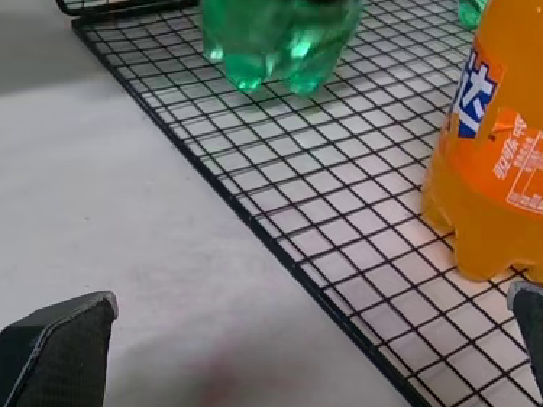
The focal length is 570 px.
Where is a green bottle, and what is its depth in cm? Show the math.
Pixel: (267, 38)
Endpoints: (203, 35), (343, 49)
Apparent size = sqrt((343 - 203)**2 + (49 - 35)**2) = 141 px
True size ~ 5.7 cm
Distance = focal length * true size / apparent size = 570 * 5.7 / 141 = 23.0 cm
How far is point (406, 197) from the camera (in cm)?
22.0
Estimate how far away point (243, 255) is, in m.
0.190
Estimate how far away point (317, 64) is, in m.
0.232
